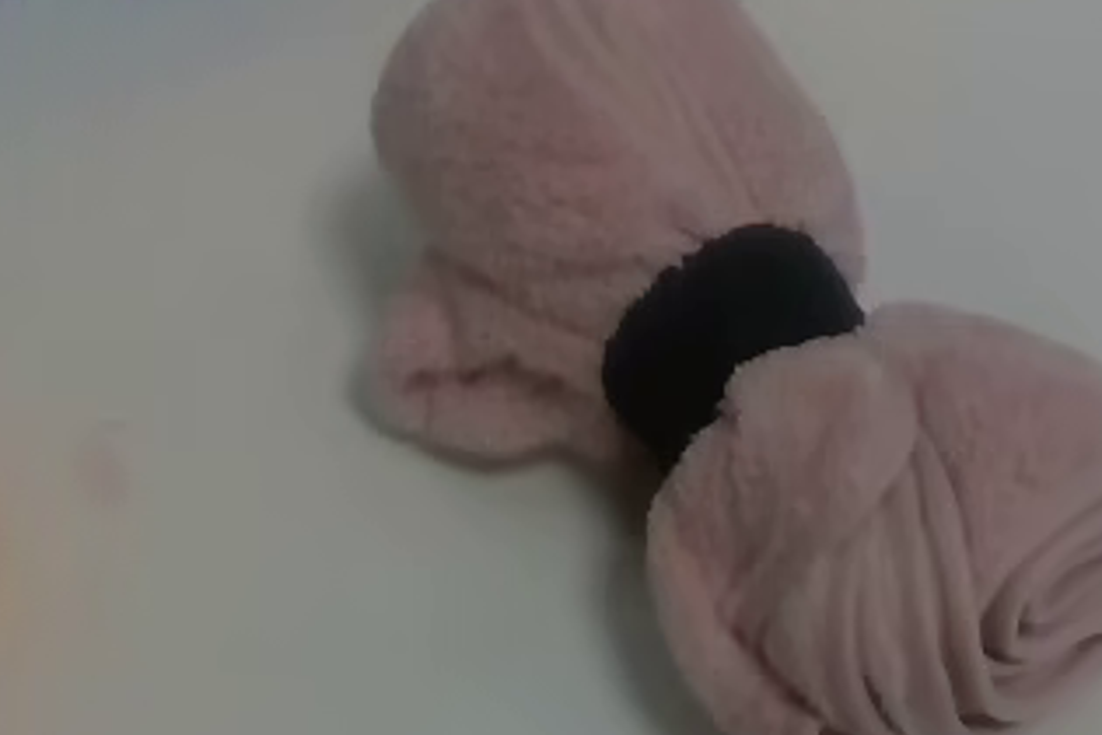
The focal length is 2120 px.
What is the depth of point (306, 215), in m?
0.50
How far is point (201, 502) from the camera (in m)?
0.45
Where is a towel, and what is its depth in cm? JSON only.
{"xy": [914, 523], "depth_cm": 37.2}
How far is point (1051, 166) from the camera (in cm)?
51.8
